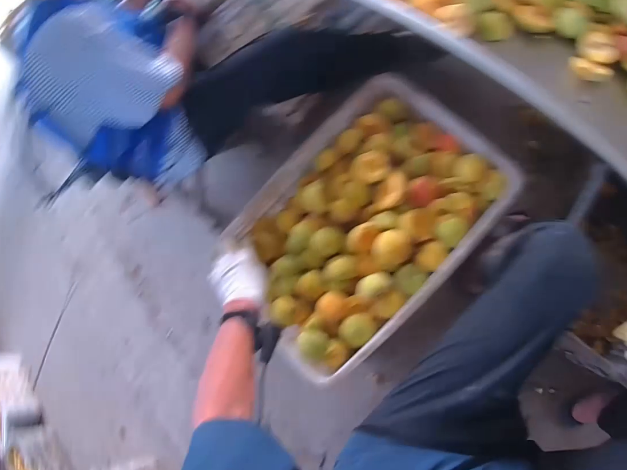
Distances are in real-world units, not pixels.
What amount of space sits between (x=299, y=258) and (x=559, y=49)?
60.1 cm

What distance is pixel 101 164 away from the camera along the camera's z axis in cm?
69.8

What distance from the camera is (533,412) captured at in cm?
65.4

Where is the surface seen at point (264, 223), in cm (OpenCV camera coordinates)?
(-9.7, -2.2, 68.8)

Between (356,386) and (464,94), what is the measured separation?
826 mm

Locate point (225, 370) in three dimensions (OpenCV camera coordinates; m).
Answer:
(-0.117, 0.169, 0.412)

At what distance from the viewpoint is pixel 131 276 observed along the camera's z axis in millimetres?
1057

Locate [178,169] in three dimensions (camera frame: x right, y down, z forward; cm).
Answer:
(-30.4, -13.9, 72.8)

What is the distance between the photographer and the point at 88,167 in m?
0.685

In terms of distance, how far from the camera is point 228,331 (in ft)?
1.547

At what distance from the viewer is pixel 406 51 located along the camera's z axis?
2.902ft

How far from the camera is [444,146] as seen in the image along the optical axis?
608 millimetres

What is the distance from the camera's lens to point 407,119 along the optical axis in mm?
618

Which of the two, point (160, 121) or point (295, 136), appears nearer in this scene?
point (160, 121)

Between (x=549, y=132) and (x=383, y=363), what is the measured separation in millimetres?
704

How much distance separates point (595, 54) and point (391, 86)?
1.288 feet

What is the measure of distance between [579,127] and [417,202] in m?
0.302

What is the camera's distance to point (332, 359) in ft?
1.927

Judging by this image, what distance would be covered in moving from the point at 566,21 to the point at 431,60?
0.527 m
